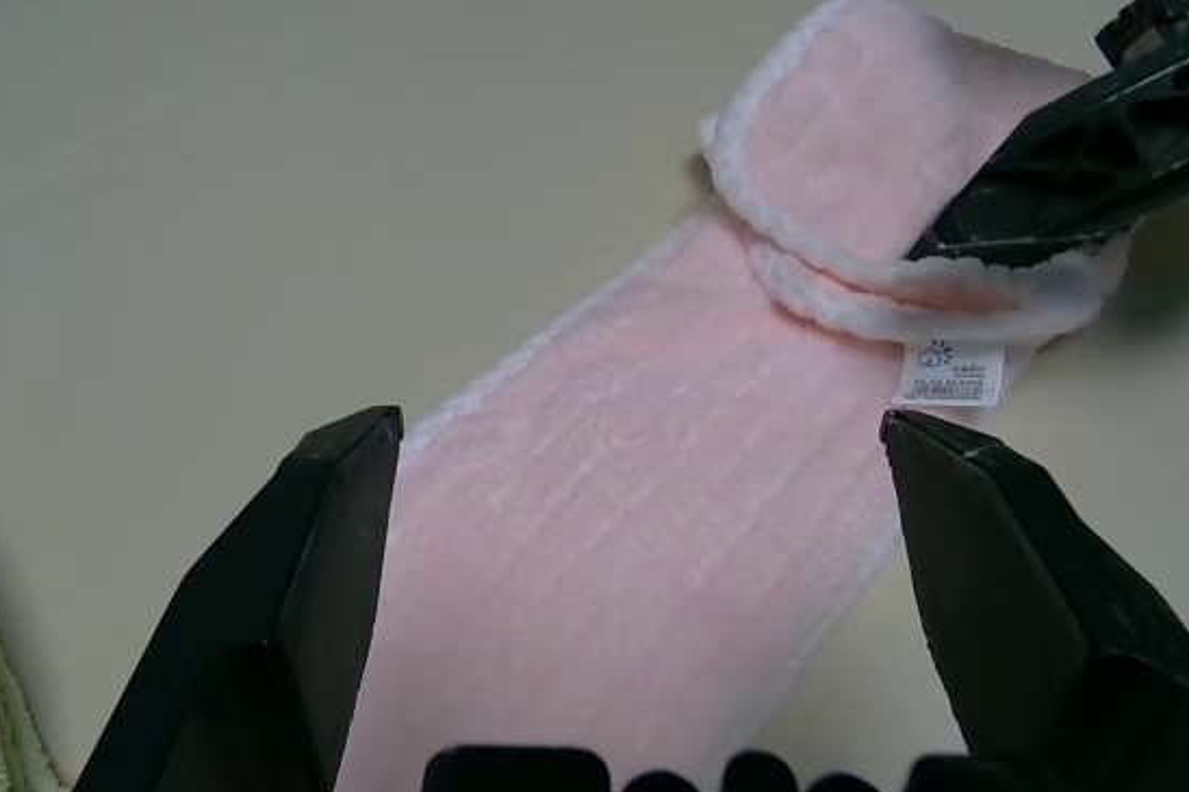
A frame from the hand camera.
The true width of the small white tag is 27 millimetres.
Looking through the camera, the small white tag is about 233 millimetres away.
